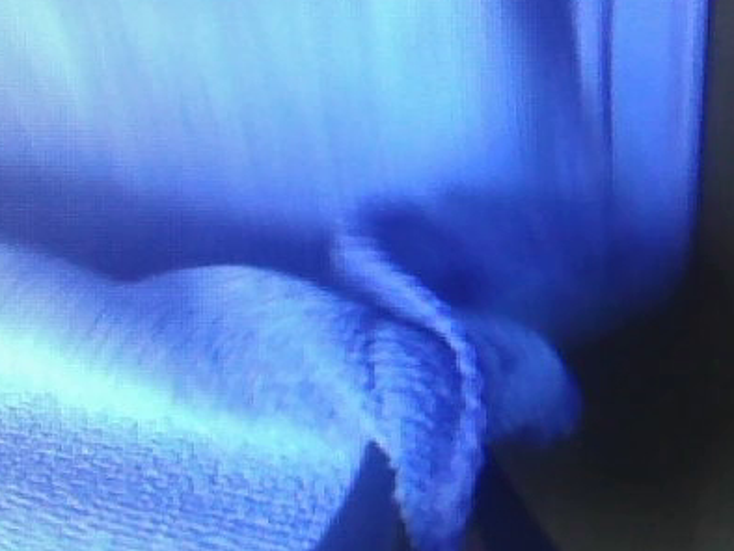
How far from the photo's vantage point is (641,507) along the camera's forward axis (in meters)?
0.15

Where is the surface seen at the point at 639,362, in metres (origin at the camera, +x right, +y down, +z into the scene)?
(0.044, 0.014, 0.147)

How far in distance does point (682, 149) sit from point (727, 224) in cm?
1.5

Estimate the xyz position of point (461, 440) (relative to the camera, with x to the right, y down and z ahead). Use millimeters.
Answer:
(11, 20, 111)

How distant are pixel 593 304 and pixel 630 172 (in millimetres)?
22

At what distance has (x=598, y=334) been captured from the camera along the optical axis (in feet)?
0.49

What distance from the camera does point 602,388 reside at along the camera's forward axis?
0.15 meters

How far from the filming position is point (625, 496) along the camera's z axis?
15.3 centimetres

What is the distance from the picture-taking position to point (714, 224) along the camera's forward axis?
13.8 cm

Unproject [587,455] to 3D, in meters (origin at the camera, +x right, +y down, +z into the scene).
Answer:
(0.037, 0.030, 0.154)

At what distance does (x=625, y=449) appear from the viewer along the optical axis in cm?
15.1

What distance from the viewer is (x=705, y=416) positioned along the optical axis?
0.473 feet

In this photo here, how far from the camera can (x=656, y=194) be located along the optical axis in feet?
0.44

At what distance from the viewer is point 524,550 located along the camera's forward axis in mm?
88
